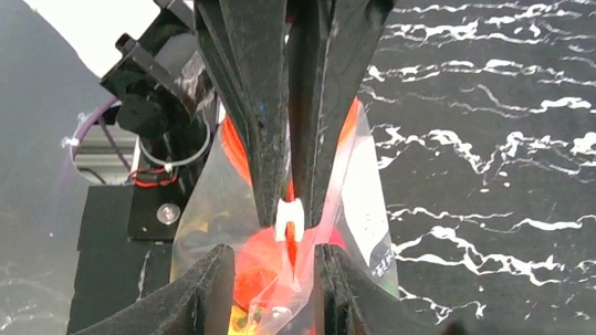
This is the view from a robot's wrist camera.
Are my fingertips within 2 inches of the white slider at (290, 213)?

Yes.

